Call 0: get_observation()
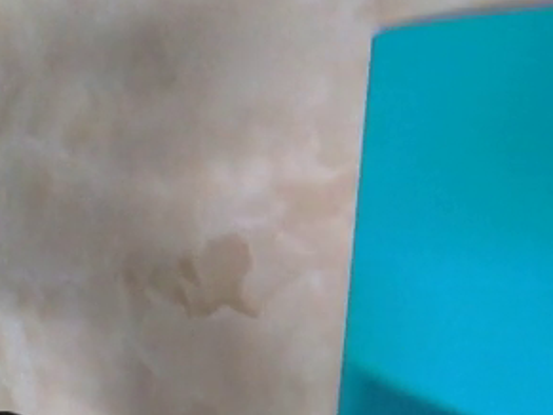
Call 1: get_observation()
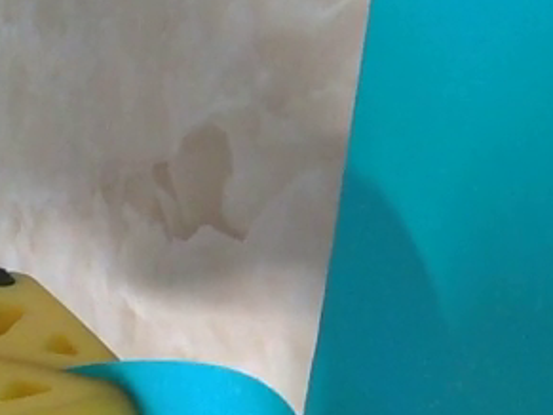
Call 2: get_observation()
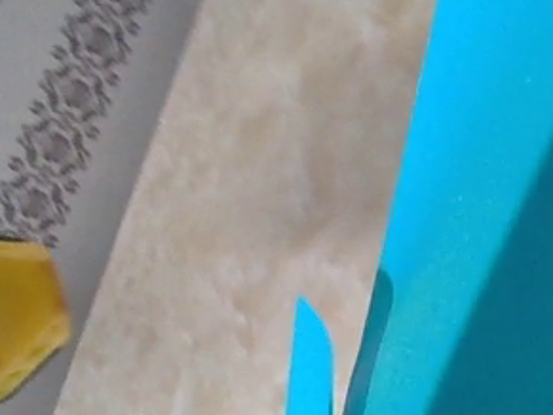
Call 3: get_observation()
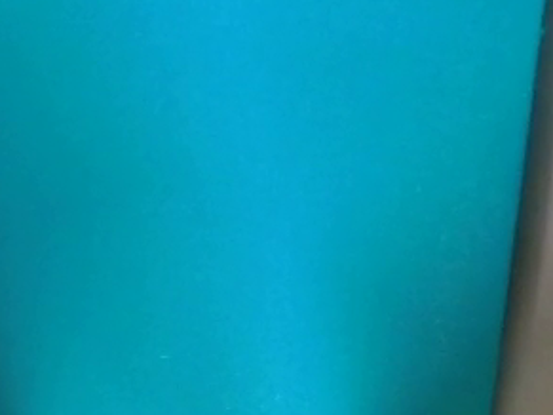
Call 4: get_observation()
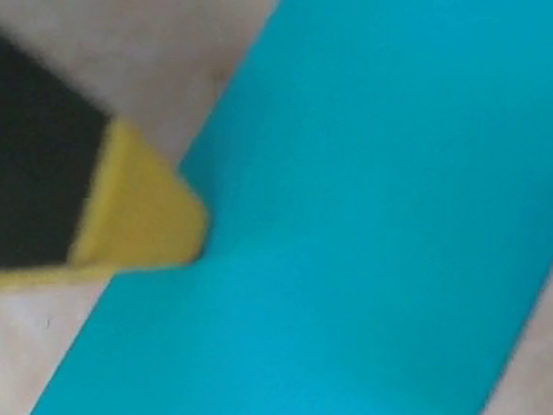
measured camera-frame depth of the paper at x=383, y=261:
0.190 meters
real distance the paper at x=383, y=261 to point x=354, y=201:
0.018 meters
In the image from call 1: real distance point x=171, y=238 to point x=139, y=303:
0.029 meters
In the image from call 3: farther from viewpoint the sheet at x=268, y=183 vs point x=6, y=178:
point x=6, y=178
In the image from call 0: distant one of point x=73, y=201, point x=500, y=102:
point x=73, y=201
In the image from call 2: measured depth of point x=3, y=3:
0.748 meters
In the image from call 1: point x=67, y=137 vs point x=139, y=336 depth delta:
0.038 meters
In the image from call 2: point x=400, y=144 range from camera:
0.395 meters
